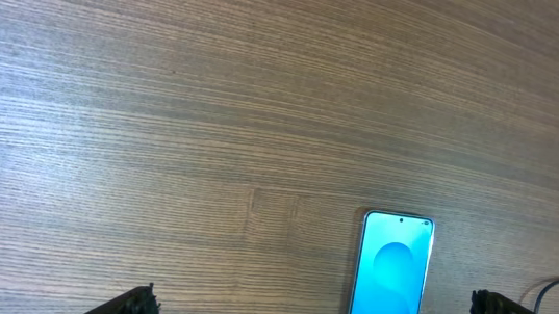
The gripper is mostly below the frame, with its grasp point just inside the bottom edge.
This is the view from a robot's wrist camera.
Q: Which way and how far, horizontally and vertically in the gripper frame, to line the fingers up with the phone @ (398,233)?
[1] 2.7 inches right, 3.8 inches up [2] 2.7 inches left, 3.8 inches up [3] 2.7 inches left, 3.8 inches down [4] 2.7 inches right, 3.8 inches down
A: [4]
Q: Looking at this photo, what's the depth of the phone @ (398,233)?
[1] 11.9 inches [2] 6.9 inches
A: [1]
